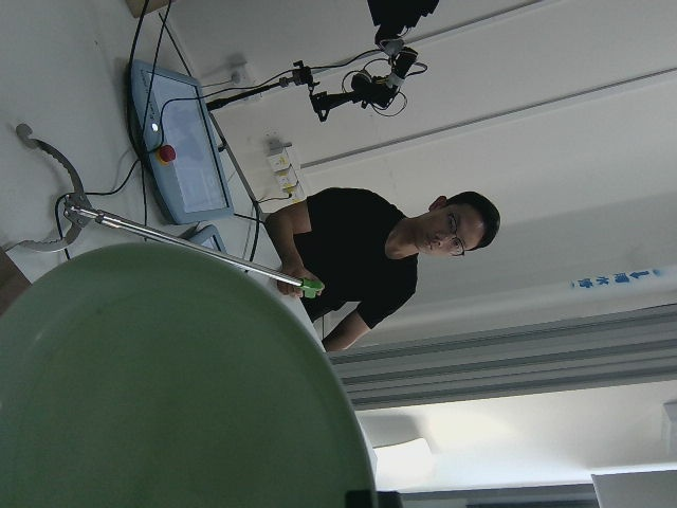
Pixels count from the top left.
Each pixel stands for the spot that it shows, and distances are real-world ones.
Query: What's the as-the-crow-flies distance from the spot at pixel x=114, y=437 to the spot at pixel x=145, y=258?
Result: 0.070 meters
Query: Is the spot at pixel x=131, y=124 further away from the camera than the spot at pixel x=114, y=437? (Y/N)
Result: Y
Query: Tell me the distance between the camera and the spot at pixel x=89, y=435.
Result: 0.183 meters
Query: Tell me the distance from the viewpoint to the spot at pixel x=543, y=292.
Result: 2.537 meters
Query: Which is farther out, the spot at pixel x=151, y=71 or the spot at pixel x=145, y=258?
Result: the spot at pixel x=151, y=71
